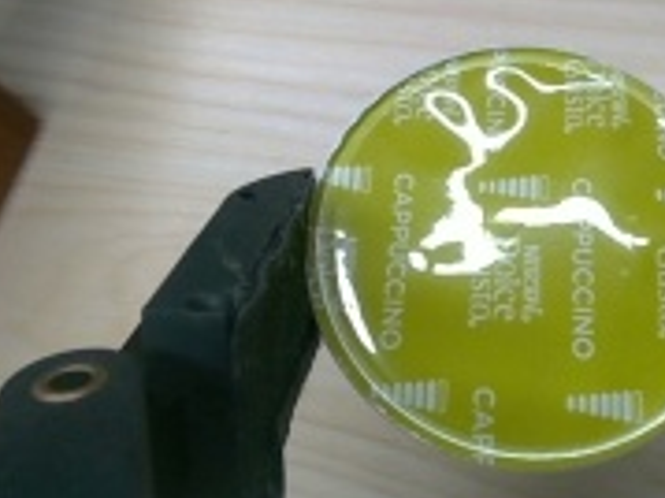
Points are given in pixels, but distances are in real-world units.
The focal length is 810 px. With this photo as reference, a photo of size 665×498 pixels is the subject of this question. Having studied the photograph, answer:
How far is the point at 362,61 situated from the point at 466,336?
11.7 centimetres

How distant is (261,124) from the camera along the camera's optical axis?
18.6 cm

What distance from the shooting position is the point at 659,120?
0.081 metres

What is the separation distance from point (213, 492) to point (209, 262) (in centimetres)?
2.0

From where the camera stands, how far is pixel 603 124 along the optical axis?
8.2 centimetres

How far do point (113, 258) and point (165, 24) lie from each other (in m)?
0.061

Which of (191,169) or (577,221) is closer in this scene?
(577,221)

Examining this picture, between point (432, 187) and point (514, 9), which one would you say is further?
point (514, 9)

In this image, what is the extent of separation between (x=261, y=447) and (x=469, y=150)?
36 mm

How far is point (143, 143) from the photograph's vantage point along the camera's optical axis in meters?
0.193

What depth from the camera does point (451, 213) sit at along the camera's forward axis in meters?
0.083

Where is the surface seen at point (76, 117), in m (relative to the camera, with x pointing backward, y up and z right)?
(-0.201, 0.032, -0.060)

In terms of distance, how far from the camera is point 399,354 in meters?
0.082

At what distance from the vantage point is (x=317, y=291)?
0.287 feet

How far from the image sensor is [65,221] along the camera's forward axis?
19.1 cm

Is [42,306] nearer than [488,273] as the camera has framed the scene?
No

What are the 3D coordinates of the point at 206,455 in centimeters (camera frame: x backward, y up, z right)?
(-7.3, -1.7, -1.0)

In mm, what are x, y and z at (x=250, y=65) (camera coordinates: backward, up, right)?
(-193, 44, -19)

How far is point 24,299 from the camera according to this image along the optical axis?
0.612 feet
